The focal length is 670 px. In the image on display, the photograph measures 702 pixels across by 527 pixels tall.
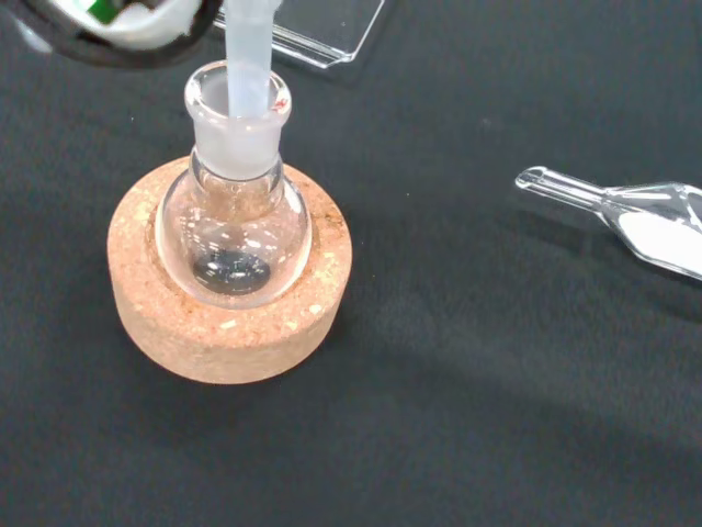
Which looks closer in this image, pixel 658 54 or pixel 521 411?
pixel 521 411

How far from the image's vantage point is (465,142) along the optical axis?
31.4 centimetres

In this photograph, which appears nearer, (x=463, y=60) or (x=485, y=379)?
(x=485, y=379)

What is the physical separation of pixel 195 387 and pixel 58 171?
0.340 feet

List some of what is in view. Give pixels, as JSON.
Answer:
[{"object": "small clear round-bottom flask", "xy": [233, 225]}, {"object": "cork ring", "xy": [230, 318]}, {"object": "small clear scoop", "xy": [648, 225]}]

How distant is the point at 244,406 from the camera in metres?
0.22

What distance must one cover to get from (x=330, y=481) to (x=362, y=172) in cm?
13.4

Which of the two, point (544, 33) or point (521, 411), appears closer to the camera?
point (521, 411)

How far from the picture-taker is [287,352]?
217 mm

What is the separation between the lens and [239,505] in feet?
0.67

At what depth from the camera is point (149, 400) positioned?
0.22 m

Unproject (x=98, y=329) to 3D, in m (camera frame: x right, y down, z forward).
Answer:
(-0.086, 0.022, 0.226)

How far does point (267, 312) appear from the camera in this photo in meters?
0.21

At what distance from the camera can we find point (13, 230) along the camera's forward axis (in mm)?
241

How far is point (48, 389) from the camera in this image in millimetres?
212

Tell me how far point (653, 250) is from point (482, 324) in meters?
0.09

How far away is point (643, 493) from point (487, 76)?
0.691 feet

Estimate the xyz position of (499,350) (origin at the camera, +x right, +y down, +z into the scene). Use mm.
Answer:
(55, 33, 254)
